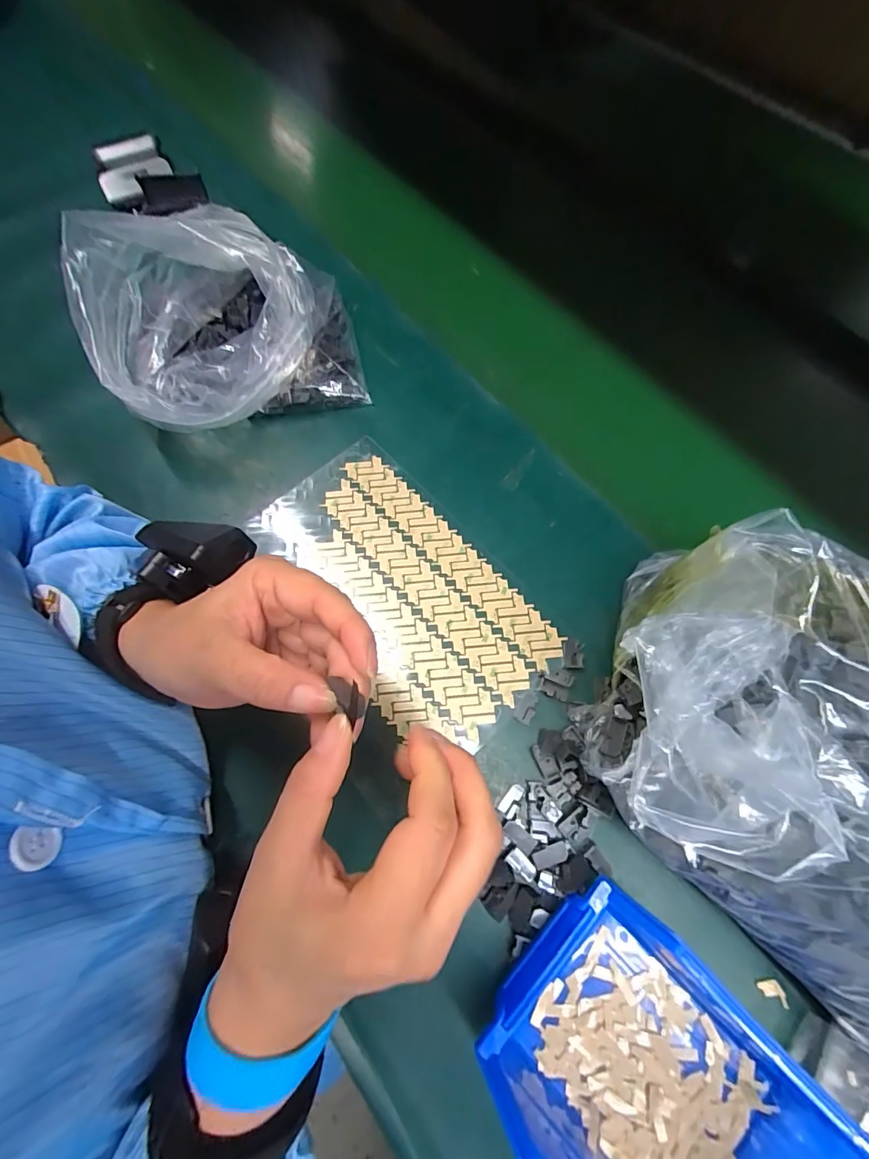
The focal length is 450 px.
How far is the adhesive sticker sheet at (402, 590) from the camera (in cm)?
34.5
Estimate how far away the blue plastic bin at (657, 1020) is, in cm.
21.0
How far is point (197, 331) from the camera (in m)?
0.324
